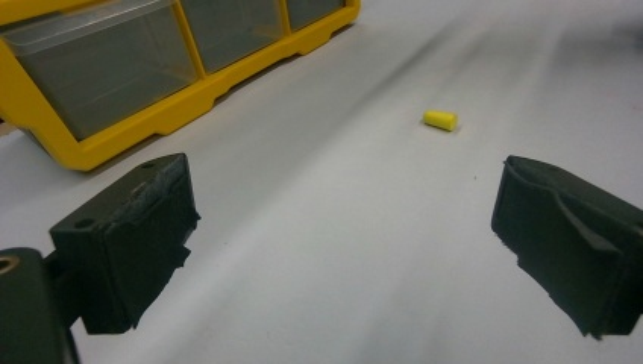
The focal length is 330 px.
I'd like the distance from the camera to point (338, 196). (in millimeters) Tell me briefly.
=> The distance between the lens and point (338, 196) is 210 mm.
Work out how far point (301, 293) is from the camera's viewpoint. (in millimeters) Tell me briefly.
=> Measured from the camera, point (301, 293) is 162 mm away.
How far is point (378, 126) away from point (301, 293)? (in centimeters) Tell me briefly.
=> The straight-line distance between point (378, 126) and point (301, 293) is 15.3 cm.
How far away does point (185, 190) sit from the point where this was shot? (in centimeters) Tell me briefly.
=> The camera sees point (185, 190) at a depth of 9.2 cm.
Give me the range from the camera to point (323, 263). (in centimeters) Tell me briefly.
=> Point (323, 263) has a depth from the camera of 17.4 cm.
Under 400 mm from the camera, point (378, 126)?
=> Yes
